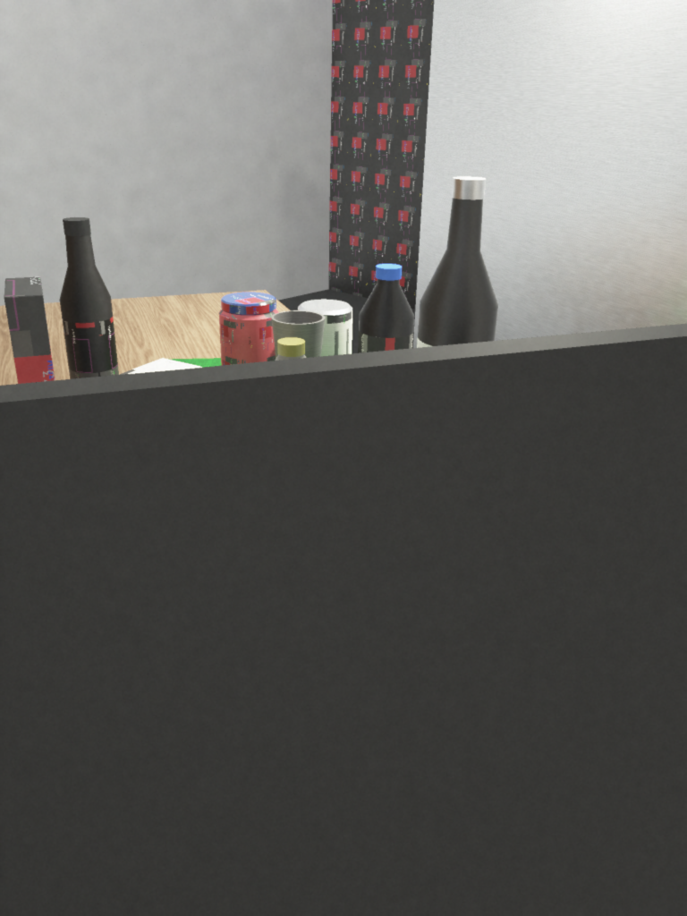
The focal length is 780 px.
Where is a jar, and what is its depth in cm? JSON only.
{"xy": [247, 327], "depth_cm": 103.8}
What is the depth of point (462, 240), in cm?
72.0
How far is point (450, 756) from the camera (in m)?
0.460
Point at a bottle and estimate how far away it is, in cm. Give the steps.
Position in the image: (86, 308)
Edges: (60, 299), (109, 294)
Size in the image = √((109 − 60)² + (299 − 294)²) = 49 px
Actual size ≈ 5.6 cm
Distance = focal length × actual size ÷ size in the image = 780 × 5.6 ÷ 49 = 89.1 cm
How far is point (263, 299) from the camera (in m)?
1.058
